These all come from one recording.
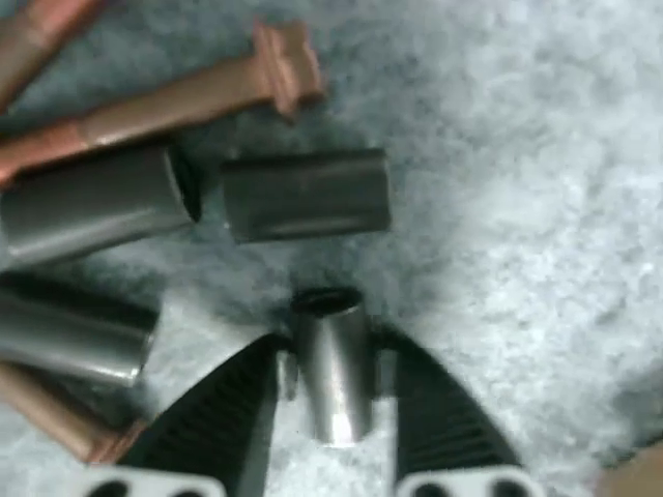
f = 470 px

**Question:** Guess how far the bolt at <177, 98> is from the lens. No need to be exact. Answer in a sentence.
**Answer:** The bolt at <177, 98> has a depth from the camera of 0.09m.

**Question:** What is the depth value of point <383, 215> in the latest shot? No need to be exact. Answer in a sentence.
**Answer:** Point <383, 215> in the latest shot has a depth from the camera of 0.10m.

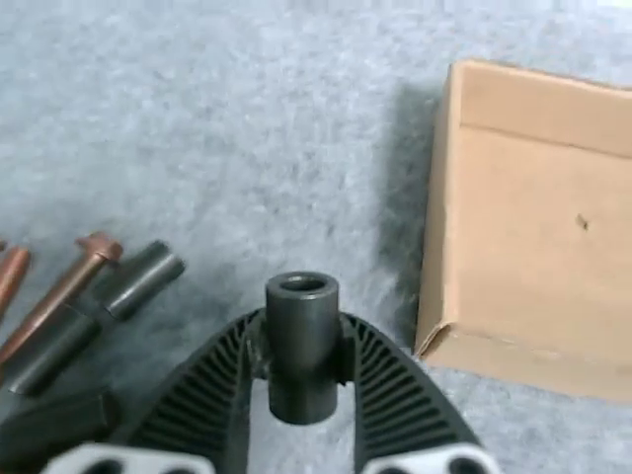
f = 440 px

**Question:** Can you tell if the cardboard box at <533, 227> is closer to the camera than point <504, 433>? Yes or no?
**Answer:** no

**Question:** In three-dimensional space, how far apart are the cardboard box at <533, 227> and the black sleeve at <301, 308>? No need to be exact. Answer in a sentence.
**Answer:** The cardboard box at <533, 227> and the black sleeve at <301, 308> are 0.16m apart.

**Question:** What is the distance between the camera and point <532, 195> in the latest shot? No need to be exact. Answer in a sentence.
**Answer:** Point <532, 195> in the latest shot appears at a camera distance of 0.24m.

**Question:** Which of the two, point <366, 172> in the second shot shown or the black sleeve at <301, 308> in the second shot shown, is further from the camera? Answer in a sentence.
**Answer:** Between the black sleeve at <301, 308> in the second shot shown and point <366, 172> in the second shot shown, the one that lies farther from the camera is point <366, 172> in the second shot shown.

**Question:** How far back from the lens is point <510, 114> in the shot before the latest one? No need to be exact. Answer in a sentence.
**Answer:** The distance between the lens and point <510, 114> in the shot before the latest one is 0.11m.

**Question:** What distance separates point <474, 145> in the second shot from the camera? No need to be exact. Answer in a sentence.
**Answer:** From the lens, point <474, 145> in the second shot is about 0.26m away.

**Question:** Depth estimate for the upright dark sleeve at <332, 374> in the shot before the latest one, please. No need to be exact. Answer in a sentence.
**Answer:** Measured from the camera, the upright dark sleeve at <332, 374> in the shot before the latest one is 0.11m away.

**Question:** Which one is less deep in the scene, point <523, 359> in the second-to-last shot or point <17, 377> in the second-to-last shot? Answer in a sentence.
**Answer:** Comparing point <523, 359> in the second-to-last shot and point <17, 377> in the second-to-last shot, the smaller distance from the camera belongs to point <17, 377> in the second-to-last shot.

